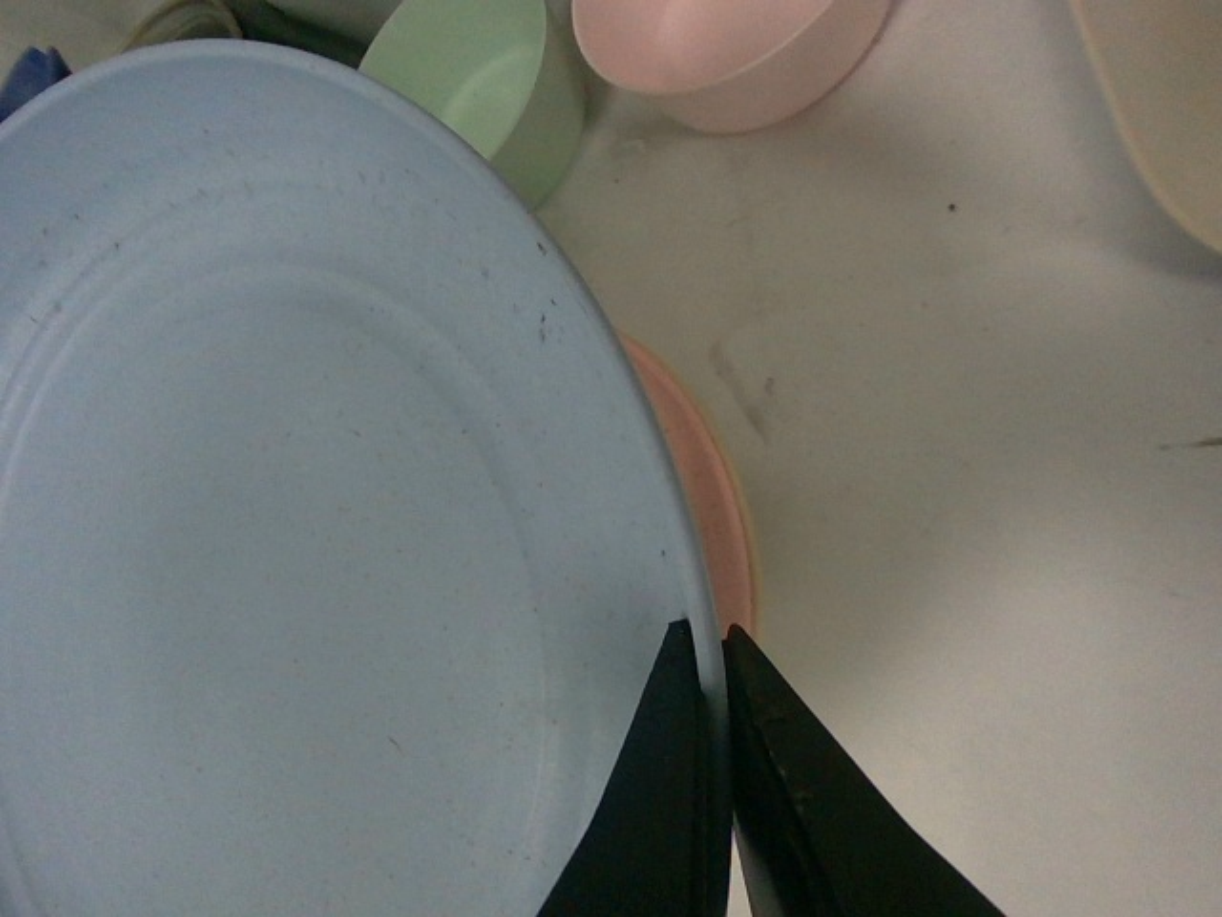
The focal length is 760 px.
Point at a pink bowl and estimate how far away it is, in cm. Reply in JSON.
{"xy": [753, 86], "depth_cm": 25.2}
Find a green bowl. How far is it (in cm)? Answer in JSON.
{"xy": [489, 67], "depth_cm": 34.9}
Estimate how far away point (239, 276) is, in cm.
14.5
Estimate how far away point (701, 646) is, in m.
0.087
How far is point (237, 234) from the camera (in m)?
0.143
